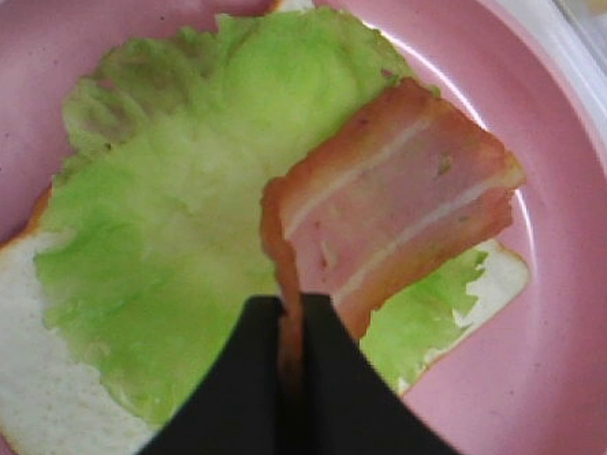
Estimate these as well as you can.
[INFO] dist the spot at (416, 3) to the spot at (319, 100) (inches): 2
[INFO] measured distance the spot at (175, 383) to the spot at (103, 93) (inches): 3
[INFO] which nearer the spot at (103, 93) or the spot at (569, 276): spot at (103, 93)
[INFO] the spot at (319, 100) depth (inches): 7
